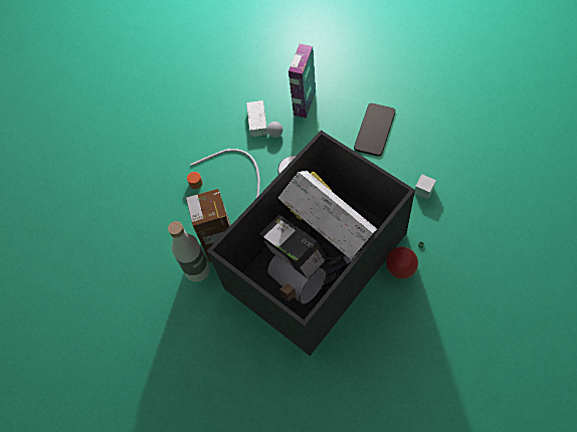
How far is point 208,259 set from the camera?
1.555 m

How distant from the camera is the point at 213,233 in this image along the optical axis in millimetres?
1450

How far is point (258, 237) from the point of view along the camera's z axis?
4.941ft

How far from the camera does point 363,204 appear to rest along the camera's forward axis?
5.210 ft

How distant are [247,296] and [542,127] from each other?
912 millimetres

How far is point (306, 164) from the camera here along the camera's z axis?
1.483m

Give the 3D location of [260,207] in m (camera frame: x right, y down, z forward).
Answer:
(-0.060, -0.019, 1.416)

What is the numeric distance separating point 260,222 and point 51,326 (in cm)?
54.0

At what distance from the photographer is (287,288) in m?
1.374

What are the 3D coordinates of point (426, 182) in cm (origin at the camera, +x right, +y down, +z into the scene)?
(34.5, -8.4, 158.2)

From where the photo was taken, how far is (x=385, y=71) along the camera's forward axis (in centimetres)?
179.9

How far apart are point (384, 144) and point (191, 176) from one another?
1.669 feet

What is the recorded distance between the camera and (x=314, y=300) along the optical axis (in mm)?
1503

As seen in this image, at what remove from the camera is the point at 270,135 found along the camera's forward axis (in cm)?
170.0

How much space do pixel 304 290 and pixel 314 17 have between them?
35.41 inches

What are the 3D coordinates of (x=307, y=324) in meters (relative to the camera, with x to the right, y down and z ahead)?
(0.037, 0.210, 1.261)

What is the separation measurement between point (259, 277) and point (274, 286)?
43 mm
